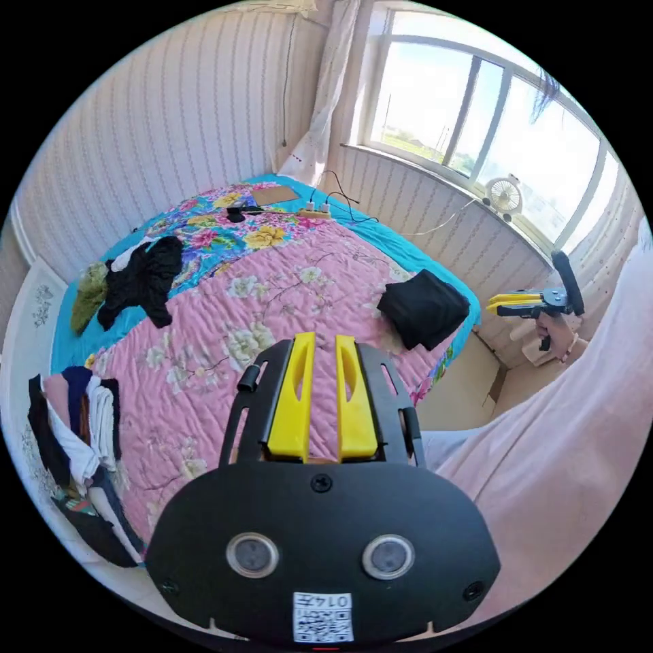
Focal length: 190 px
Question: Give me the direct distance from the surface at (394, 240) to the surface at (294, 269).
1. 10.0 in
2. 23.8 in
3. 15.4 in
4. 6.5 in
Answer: 2

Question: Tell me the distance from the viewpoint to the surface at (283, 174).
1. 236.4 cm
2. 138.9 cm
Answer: 2

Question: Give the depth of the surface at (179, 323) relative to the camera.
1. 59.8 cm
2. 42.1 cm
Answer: 1

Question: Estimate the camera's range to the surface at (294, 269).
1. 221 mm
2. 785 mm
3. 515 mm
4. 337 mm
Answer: 2

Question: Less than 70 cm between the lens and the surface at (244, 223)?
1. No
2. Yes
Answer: 1

